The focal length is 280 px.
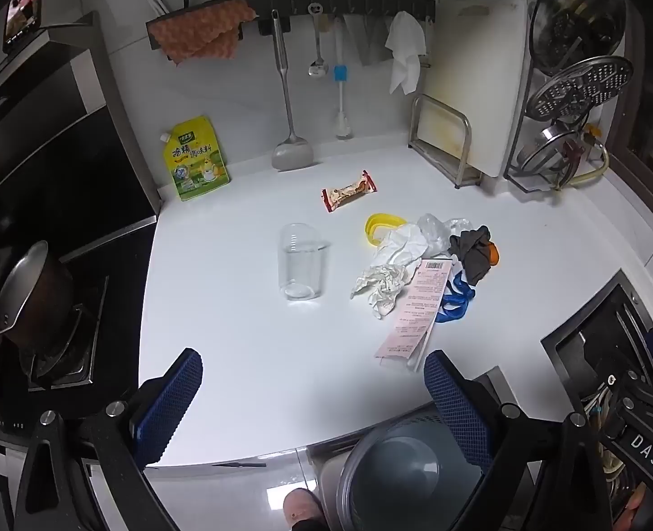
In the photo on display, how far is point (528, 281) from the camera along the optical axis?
1.283ft

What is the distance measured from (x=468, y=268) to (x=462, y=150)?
0.942ft

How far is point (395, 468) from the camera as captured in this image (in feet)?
1.545

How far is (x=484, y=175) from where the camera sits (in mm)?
553

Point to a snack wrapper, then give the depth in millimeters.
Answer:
(349,191), 529 millimeters

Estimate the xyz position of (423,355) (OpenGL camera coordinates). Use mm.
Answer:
(125, -114, -328)

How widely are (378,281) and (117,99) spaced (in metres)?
0.625

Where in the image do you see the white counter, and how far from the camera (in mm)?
(242,354), 338 mm

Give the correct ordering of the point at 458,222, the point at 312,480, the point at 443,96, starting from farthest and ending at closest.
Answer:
the point at 312,480 → the point at 443,96 → the point at 458,222

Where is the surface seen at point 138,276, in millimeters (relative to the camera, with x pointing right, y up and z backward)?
(-355, -18, -436)

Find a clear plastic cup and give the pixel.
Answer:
(301, 260)

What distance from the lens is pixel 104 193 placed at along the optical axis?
0.451 m

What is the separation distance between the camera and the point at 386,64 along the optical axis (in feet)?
1.688

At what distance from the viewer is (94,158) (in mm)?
390

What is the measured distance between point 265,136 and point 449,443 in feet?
2.530

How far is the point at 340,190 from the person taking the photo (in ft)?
1.765

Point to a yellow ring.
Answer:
(377, 222)

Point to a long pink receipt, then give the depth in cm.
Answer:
(418, 310), 35.1 cm

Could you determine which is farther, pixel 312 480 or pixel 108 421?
pixel 312 480

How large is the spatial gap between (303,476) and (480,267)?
0.975 meters

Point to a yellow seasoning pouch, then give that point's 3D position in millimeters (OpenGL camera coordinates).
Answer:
[196, 160], at (-291, 242, -545)

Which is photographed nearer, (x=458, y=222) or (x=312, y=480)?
(x=458, y=222)

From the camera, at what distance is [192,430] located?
0.267m
